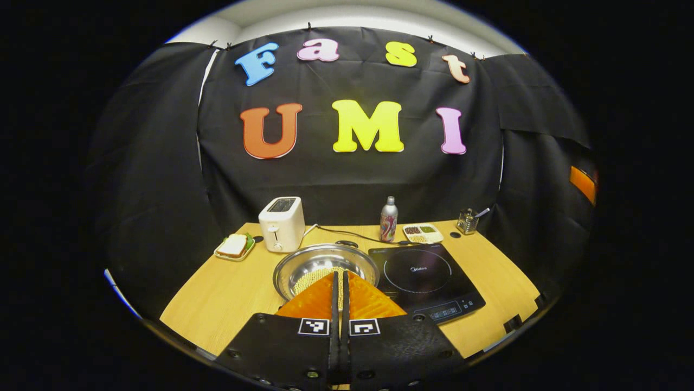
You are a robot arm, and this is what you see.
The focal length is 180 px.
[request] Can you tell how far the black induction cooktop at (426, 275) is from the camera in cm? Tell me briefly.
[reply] 37.5 centimeters or so.
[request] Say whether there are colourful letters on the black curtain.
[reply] Yes, there are colourful letters on the black curtain.
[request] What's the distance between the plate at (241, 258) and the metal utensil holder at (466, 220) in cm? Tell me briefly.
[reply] roughly 87.9 centimeters
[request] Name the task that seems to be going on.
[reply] Preparing or cooking food.
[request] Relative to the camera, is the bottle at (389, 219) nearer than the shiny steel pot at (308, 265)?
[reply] No
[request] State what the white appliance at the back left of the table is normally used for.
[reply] It is normally used for toasting slices of bread.
